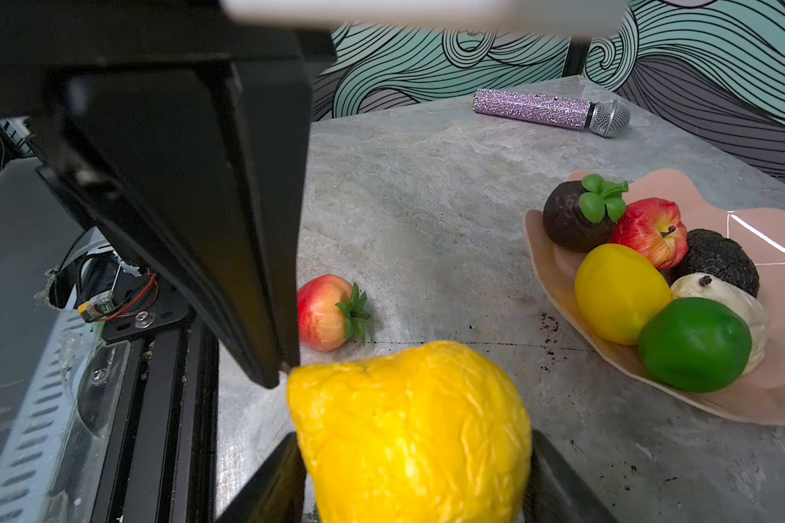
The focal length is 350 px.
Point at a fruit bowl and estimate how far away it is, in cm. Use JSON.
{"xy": [754, 400], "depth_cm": 23.4}
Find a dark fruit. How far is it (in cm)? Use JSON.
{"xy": [715, 256], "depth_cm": 29.0}
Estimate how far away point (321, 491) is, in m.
0.075
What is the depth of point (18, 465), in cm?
24.2
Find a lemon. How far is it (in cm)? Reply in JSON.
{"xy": [412, 424], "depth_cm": 7.2}
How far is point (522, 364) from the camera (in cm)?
29.4
